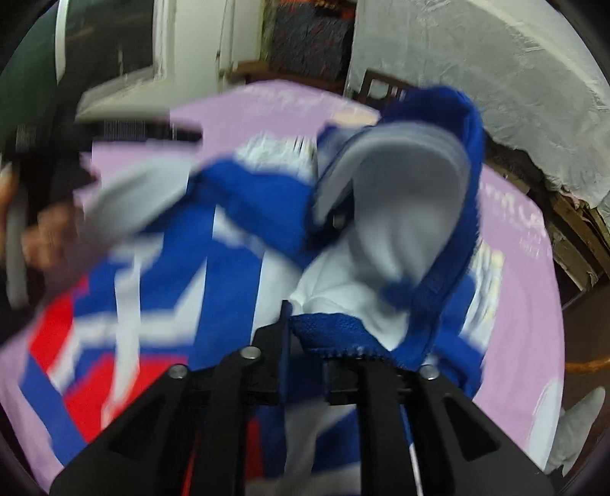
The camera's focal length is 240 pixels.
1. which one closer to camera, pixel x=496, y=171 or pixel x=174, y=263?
pixel x=174, y=263
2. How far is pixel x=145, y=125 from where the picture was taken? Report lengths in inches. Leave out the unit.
4.2
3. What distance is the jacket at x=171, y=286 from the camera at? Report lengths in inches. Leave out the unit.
6.1
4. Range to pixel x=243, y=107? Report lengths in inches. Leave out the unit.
16.9
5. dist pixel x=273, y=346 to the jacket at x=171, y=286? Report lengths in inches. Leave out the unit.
4.5
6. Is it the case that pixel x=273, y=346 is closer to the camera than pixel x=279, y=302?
yes
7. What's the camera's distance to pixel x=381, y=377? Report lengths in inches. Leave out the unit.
2.5
